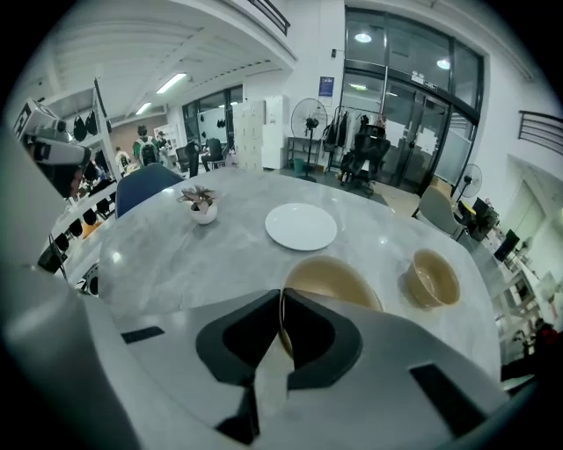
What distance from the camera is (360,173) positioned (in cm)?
180.5

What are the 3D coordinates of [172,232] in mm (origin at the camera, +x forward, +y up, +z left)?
(263, -18, 259)

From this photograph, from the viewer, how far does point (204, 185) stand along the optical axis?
18.19 inches

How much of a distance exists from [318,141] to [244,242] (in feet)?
10.499

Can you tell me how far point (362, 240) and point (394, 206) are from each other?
2489mm

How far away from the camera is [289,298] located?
0.298 ft

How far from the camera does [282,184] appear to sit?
46.8 cm

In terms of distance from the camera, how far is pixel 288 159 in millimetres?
3107

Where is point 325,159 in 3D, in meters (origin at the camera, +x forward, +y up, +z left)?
(2.848, 1.526, -0.998)

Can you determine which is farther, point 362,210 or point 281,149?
point 281,149

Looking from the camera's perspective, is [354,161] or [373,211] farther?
[354,161]

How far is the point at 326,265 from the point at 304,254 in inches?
3.80

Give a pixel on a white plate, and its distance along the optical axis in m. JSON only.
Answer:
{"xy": [301, 226], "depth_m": 0.284}

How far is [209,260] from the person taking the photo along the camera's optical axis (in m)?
0.214

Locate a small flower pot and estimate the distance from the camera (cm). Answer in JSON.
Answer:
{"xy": [202, 209], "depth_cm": 23.4}

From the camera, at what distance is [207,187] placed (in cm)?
44.8

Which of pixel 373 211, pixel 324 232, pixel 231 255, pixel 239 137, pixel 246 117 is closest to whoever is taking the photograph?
pixel 231 255

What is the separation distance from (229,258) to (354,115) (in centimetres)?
314.5

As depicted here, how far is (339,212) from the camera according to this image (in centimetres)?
34.0

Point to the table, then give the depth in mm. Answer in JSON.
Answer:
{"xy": [175, 255], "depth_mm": 215}
